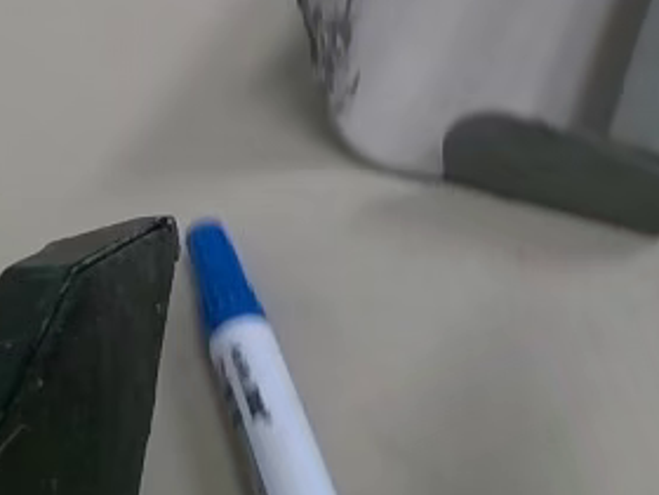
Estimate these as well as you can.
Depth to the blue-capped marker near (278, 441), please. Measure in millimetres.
Approximately 144 mm.
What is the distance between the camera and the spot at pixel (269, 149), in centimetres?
Somewhere near 20.1 cm.
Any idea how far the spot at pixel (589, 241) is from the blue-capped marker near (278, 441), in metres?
0.075 m or so.
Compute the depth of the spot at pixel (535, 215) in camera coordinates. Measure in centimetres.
Estimated at 18.5 cm.
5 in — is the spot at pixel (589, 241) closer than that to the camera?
No
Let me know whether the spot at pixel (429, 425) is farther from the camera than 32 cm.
No
